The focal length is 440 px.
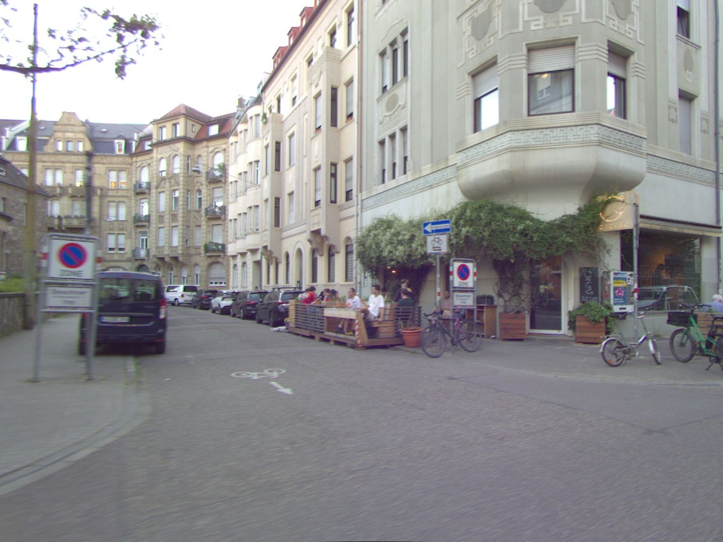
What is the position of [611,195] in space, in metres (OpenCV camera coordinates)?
(6.08, -1.76, 10.67)

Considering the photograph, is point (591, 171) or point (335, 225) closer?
point (591, 171)

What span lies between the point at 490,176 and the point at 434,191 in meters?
3.29

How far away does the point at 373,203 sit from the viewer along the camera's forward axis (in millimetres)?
18729

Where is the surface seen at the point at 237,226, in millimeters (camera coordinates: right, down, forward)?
(-10932, -3786, 39546)

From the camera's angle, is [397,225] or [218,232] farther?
[218,232]

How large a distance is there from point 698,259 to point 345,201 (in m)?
13.9

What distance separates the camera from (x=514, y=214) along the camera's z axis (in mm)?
11090

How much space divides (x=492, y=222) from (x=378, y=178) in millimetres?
8480

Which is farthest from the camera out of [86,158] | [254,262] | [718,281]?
[86,158]

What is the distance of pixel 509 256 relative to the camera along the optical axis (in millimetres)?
10734

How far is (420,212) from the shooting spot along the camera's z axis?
15342 mm

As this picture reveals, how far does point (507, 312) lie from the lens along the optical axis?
452 inches

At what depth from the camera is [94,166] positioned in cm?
5275

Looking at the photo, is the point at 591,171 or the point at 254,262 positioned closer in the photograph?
the point at 591,171

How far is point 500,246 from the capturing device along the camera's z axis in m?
11.0

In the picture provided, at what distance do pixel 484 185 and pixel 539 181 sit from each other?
4.76 feet

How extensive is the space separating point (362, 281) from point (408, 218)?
16.8ft

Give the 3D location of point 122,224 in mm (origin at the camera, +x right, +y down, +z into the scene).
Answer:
(-27779, -5236, 52742)

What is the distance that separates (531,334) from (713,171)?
29.5ft

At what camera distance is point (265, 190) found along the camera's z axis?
3060 centimetres

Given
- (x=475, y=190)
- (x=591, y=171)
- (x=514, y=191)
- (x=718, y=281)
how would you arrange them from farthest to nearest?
1. (x=718, y=281)
2. (x=475, y=190)
3. (x=514, y=191)
4. (x=591, y=171)

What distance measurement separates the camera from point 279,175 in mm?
30108
